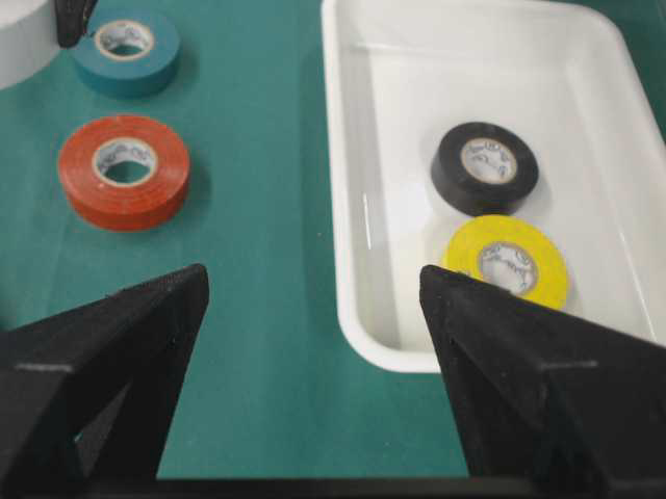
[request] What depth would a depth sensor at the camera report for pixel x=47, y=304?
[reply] 0.358 metres
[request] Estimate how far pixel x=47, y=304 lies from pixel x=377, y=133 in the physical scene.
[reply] 0.232 metres
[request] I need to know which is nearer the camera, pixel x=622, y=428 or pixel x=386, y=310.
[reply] Pixel x=622, y=428
